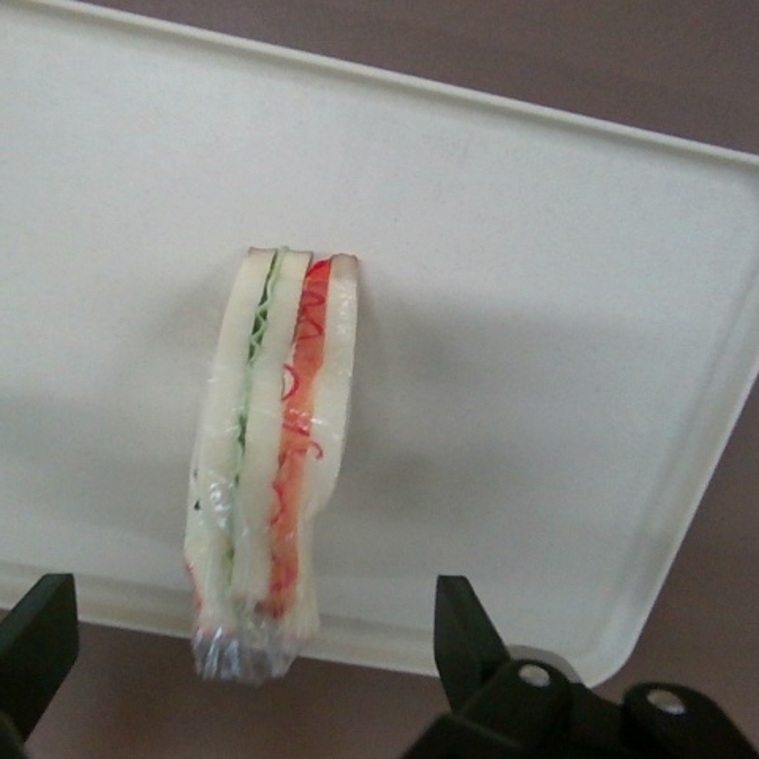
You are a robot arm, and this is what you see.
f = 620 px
Q1. For reaching the sandwich, does the cream tray at <33, 285> go up or down in the picture?
A1. Down

Q2. is the sandwich narrow enough for a gripper opening of 2 centimetres?
A2. No

Q3. Direction check: does moving the sandwich to the cream tray at <33, 285> mean going left or right in the image?
A3. Left

